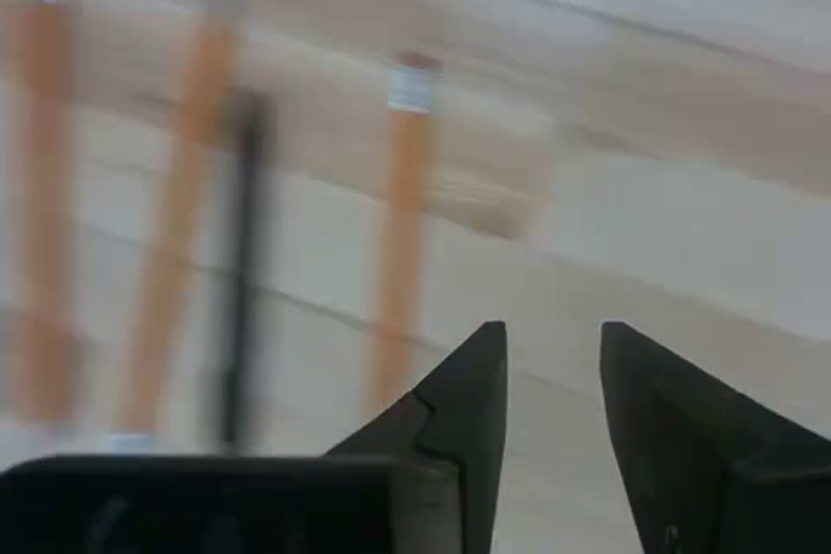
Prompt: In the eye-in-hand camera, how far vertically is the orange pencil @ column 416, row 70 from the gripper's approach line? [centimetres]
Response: About 4.4cm up.

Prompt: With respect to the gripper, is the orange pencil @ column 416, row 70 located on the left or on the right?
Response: The orange pencil @ column 416, row 70? left.

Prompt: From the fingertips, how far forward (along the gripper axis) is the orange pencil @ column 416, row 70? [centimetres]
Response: Looks like 10.1cm.

